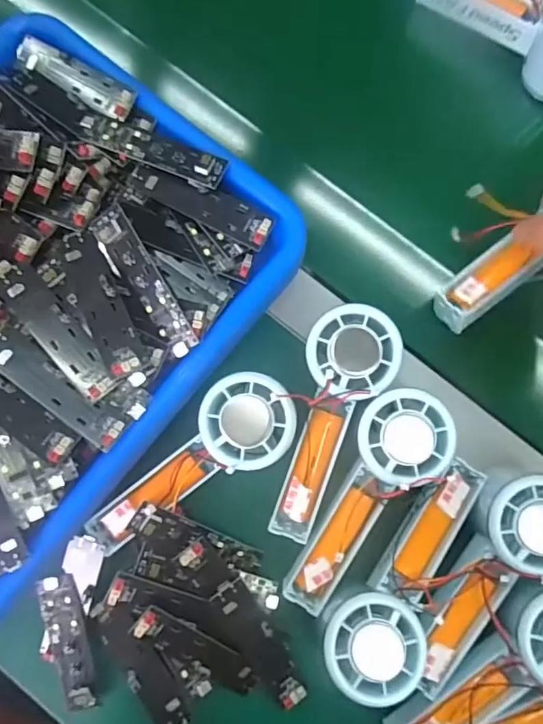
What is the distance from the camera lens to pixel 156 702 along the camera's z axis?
33.1 cm

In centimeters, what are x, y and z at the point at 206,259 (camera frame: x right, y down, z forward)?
(-4.0, -6.3, 32.1)

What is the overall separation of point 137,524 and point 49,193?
0.208 meters

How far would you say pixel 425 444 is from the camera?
30.9 cm

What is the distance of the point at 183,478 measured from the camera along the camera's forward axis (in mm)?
328

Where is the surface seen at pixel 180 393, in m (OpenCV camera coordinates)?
(-0.056, 0.020, 0.321)

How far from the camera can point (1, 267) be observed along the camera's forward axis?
30.4 cm

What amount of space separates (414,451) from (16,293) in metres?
0.250

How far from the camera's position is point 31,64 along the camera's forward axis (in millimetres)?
347

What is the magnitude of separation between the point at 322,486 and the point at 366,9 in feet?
3.044

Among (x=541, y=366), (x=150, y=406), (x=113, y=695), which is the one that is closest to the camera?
(x=150, y=406)

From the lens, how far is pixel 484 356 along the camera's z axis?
51.4 cm

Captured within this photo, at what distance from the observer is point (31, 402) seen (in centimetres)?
29.8

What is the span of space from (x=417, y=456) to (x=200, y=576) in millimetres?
156

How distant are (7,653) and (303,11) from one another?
1065 mm

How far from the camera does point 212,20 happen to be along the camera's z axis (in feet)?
3.078

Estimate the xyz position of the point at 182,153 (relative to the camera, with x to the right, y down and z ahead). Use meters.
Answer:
(-0.055, -0.129, 0.323)

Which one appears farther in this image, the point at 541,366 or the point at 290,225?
the point at 541,366

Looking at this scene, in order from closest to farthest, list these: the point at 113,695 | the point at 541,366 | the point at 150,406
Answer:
1. the point at 150,406
2. the point at 113,695
3. the point at 541,366

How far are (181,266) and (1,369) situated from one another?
0.119m

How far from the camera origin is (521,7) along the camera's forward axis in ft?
1.258

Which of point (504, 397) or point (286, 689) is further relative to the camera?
point (504, 397)

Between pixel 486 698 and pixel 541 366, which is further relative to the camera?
pixel 541 366
